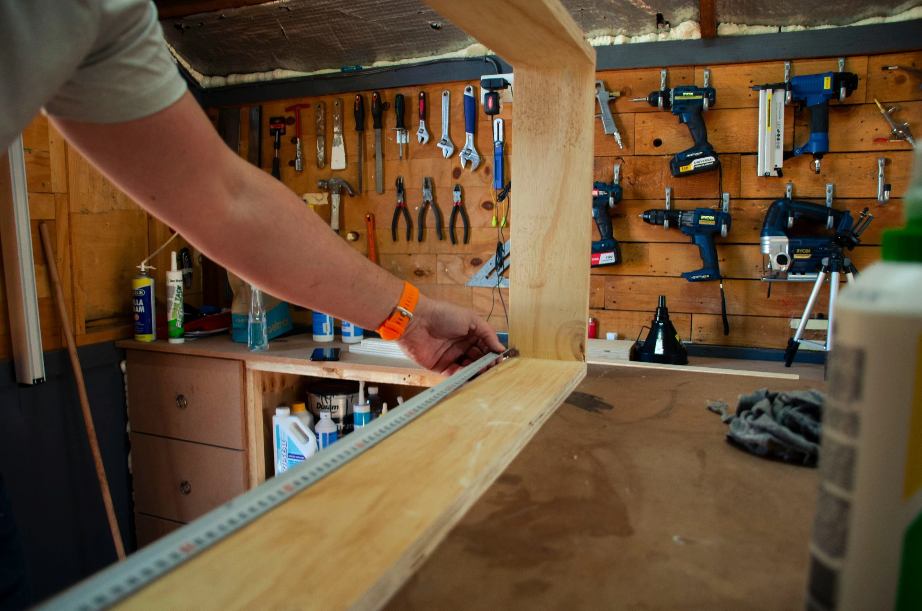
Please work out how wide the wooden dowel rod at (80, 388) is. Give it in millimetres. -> ~26 mm.
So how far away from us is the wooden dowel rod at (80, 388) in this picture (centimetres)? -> ~232.5 cm.
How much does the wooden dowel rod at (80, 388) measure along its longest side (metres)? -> ~1.064 m.
